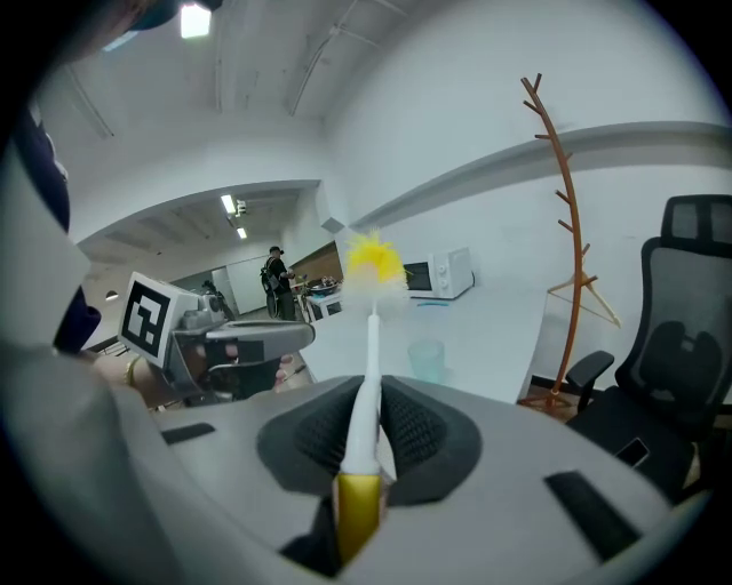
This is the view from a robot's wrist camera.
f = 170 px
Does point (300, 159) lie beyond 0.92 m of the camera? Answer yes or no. yes
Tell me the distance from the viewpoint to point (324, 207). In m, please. The camera is 1.97 m from point (324, 207).
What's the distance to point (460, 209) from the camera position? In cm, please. It's roughly 102 cm from the lens.
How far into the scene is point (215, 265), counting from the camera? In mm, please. 4159 mm from the camera.
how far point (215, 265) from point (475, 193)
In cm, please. Roughly 625 cm.
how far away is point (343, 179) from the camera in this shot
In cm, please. About 181 cm from the camera.
